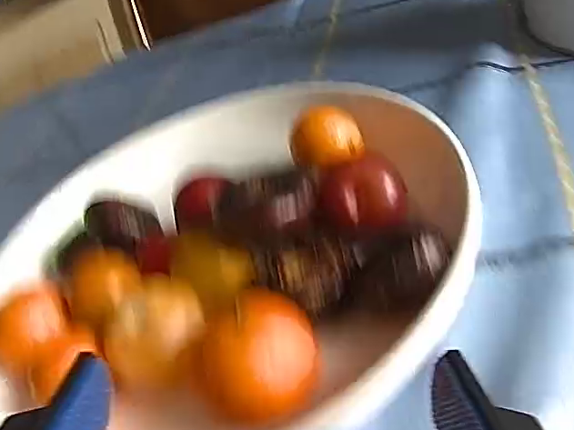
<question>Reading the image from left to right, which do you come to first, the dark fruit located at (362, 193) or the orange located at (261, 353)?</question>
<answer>The orange.</answer>
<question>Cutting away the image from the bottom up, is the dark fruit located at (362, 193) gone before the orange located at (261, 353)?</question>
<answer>No.</answer>
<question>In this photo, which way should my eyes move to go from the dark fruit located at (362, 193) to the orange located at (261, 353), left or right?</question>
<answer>Left.</answer>
